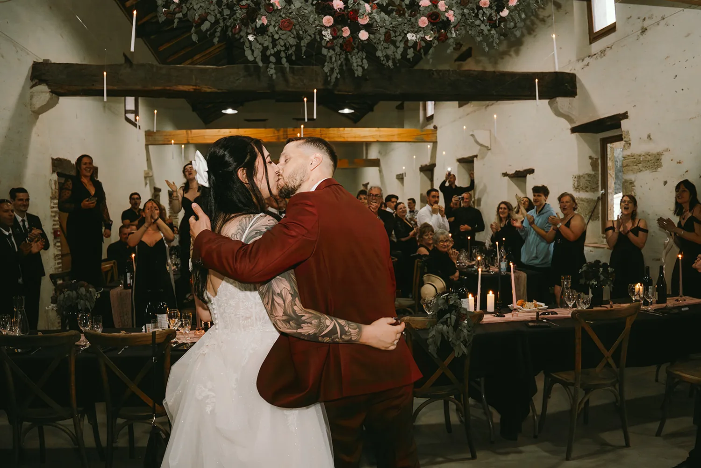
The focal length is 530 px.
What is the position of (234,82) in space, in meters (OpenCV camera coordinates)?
(-1.34, -1.75, 6.10)

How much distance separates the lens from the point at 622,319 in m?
3.27

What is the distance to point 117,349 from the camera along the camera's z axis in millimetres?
2967

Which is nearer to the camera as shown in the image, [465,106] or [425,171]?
[465,106]

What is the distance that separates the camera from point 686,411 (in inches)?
146

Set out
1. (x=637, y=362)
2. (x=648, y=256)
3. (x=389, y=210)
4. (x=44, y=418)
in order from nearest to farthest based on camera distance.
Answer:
(x=44, y=418) < (x=637, y=362) < (x=648, y=256) < (x=389, y=210)

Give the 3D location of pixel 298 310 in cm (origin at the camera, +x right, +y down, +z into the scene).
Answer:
(-15, 22, 150)

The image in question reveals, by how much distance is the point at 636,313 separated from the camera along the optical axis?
9.99ft

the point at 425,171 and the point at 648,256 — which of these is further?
the point at 425,171

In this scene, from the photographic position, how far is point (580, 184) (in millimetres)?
7176

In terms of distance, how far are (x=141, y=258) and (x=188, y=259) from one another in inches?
31.1

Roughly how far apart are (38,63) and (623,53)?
678 cm

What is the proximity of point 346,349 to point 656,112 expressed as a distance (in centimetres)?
560

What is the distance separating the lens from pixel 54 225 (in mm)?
6785

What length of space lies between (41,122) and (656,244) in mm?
7296

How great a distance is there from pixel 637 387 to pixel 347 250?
12.0 feet

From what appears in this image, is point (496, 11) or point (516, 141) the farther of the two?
point (516, 141)

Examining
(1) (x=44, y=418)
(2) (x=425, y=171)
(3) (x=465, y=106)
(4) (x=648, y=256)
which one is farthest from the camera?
(2) (x=425, y=171)

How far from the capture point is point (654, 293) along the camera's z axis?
3.83m

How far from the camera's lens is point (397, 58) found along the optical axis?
4.56 m

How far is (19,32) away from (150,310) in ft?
14.7

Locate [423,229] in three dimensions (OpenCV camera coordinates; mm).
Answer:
(811, -55, 5891)

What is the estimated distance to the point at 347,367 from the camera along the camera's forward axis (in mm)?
1552
